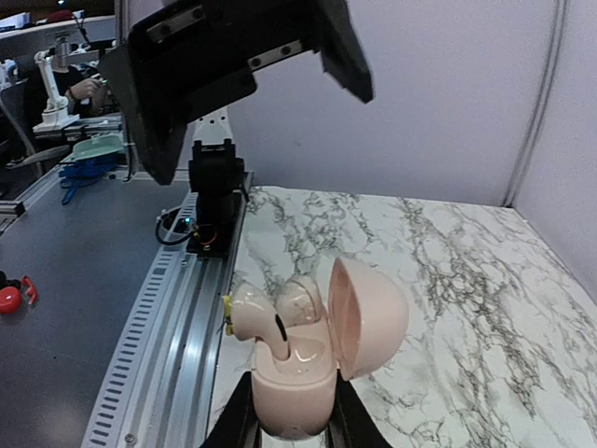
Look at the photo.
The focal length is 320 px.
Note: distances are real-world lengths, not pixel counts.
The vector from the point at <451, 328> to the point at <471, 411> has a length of thirteen centimetres.
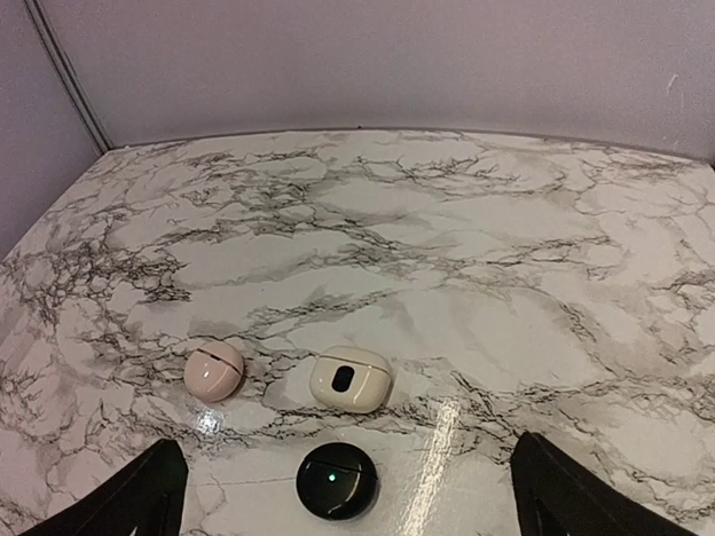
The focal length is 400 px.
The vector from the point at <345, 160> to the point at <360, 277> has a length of twenty centimetres.
